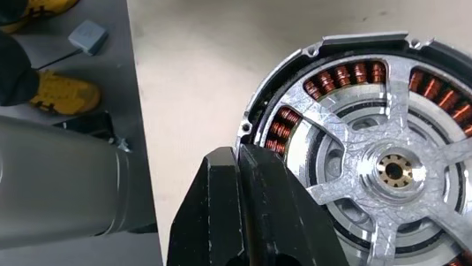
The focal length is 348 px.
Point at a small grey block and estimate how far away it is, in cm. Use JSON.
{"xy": [86, 37], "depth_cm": 83.7}
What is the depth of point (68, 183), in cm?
24.8
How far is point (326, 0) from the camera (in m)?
0.15
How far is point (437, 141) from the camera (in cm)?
10.2
